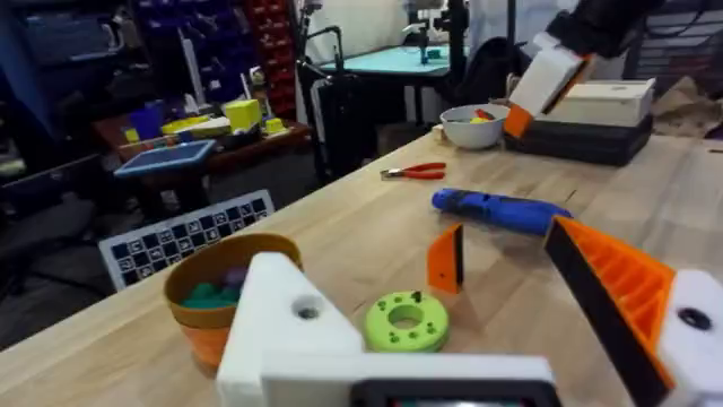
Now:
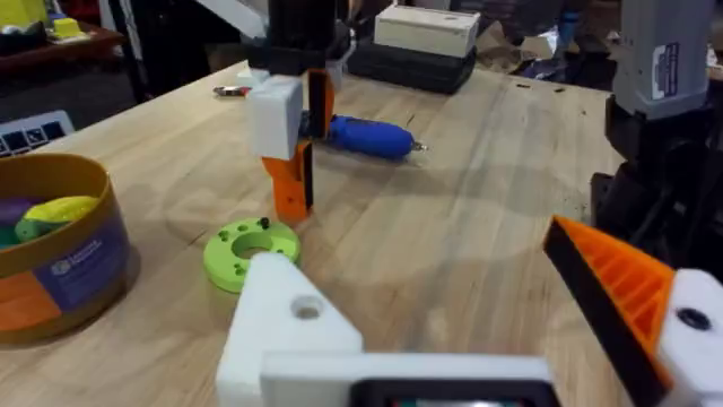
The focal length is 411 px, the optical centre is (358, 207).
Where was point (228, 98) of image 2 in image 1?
[393, 180]
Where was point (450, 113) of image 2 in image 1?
[619, 186]
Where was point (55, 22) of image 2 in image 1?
[267, 122]
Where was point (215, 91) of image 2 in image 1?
[381, 173]
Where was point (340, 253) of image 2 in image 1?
[489, 331]
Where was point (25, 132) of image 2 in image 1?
[239, 207]
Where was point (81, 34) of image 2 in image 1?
[284, 129]
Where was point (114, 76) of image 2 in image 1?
[304, 156]
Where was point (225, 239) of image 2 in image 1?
[383, 308]
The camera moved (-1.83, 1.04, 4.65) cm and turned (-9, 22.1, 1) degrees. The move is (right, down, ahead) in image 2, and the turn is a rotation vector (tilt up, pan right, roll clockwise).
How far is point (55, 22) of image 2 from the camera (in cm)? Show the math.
Match in image 1: (267, 122)
Lens distortion: small
With the camera's turn undone = (267, 122) rotated by (9, -22.1, -1) degrees = (61, 31)
Parallax in y = 31 - 22 = 9 px, too small to triangulate
Depth: about 130.5 cm
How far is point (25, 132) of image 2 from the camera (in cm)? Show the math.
Match in image 1: (239, 207)
Lens distortion: small
With the camera's turn undone = (239, 207) rotated by (9, -22.1, -1) degrees = (30, 138)
Parallax in y = 138 - 132 = 6 px, too small to triangulate
Depth: about 127.0 cm
